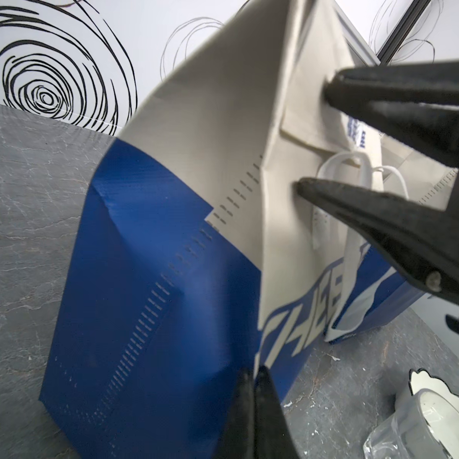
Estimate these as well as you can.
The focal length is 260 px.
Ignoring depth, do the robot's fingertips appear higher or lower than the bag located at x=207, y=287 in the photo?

lower

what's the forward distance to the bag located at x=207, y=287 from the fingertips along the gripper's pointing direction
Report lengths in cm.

1.3 centimeters

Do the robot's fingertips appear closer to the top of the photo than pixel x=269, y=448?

yep

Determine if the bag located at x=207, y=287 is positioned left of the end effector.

yep

